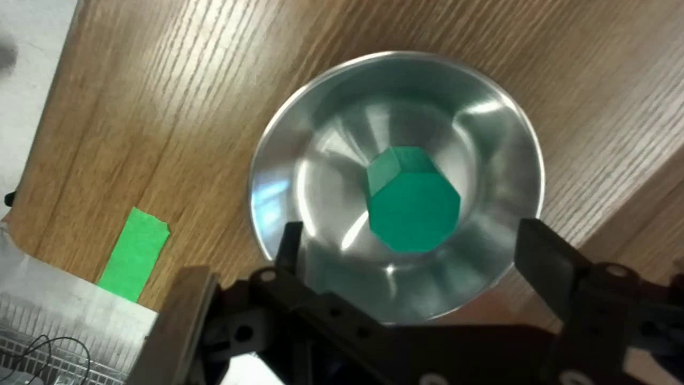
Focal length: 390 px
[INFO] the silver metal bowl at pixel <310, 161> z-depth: 0.20m
